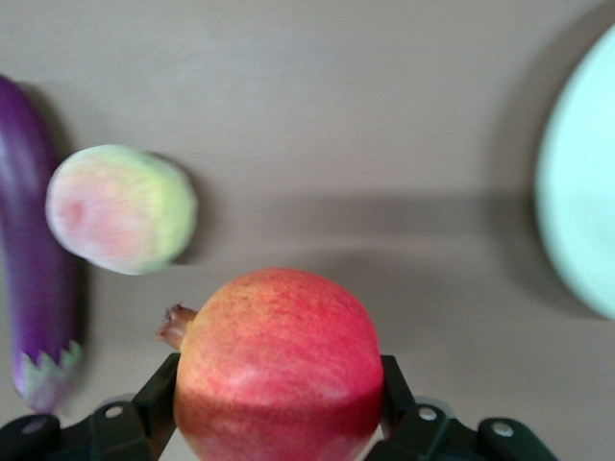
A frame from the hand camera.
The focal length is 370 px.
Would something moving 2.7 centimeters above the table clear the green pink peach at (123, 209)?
nope
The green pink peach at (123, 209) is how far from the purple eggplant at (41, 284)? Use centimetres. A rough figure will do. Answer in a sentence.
My estimate is 10 centimeters.
